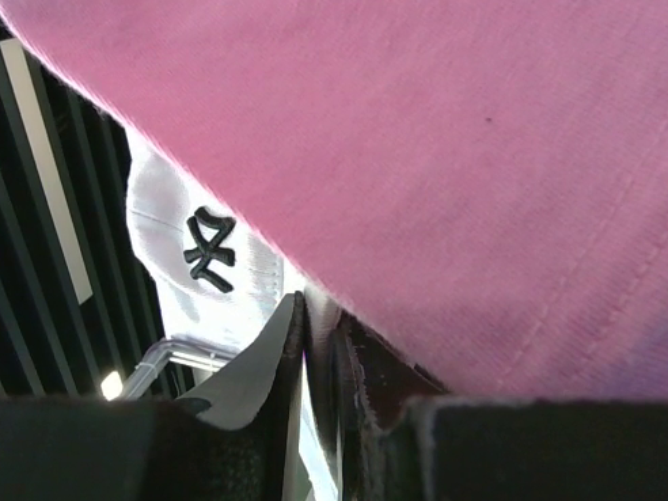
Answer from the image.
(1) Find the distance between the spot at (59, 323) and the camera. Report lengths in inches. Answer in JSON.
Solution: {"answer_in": 96.9}
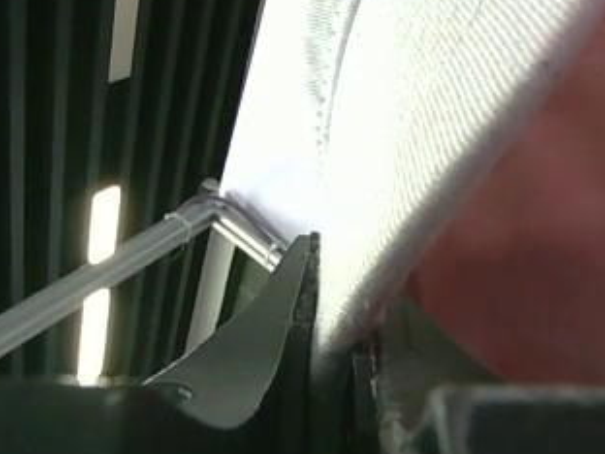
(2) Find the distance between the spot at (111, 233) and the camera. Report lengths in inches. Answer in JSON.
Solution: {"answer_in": 127.1}
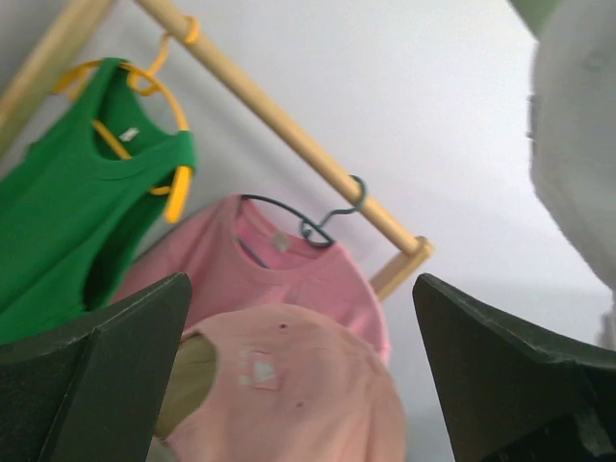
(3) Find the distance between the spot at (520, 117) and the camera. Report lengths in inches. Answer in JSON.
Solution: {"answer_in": 24.1}
